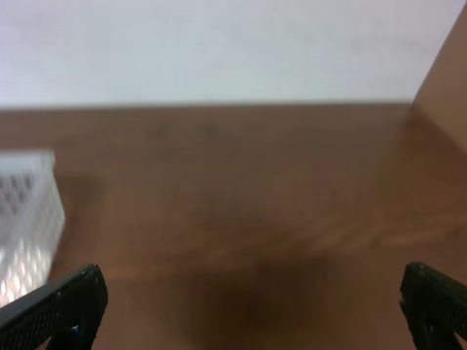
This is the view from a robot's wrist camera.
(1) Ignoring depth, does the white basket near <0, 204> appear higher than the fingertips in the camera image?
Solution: yes
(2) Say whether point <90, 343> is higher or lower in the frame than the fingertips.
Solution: lower
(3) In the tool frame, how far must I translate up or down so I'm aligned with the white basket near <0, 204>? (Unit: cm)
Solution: 10.4 centimetres down
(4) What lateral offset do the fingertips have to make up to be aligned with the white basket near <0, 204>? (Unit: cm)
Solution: 27.6 centimetres left
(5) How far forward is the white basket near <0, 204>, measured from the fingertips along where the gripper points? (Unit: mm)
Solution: ~228 millimetres
